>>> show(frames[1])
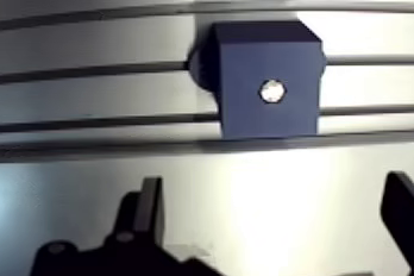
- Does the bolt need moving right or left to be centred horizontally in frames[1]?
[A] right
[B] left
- B
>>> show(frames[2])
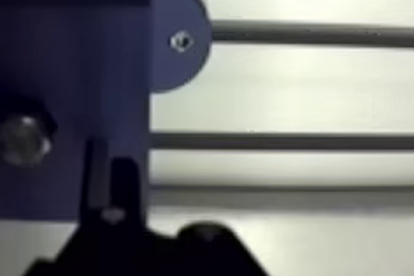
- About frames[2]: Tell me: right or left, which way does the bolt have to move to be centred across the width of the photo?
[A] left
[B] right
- B
